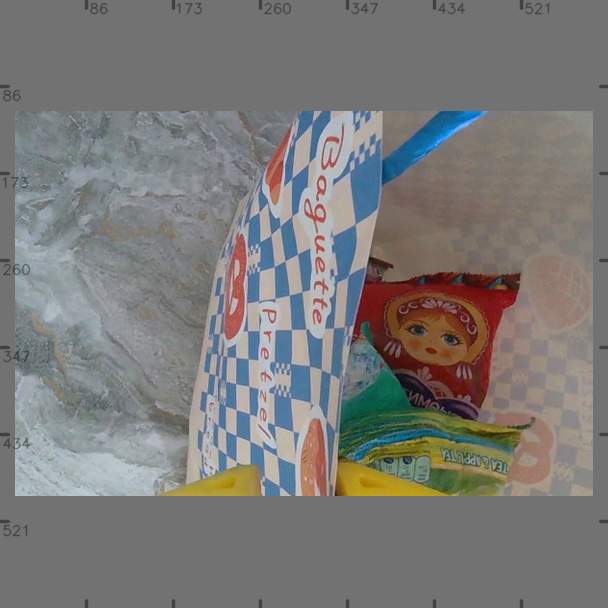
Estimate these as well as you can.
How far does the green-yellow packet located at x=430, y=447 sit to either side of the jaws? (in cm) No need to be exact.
The lateral shift required before the jaws line up with the green-yellow packet located at x=430, y=447 is 6 centimetres right.

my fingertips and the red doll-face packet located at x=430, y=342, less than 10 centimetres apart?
No.

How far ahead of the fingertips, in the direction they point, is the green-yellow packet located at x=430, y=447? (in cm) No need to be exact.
In the pointing direction, the distance still to close between the jaws and the green-yellow packet located at x=430, y=447 is 7 centimetres.

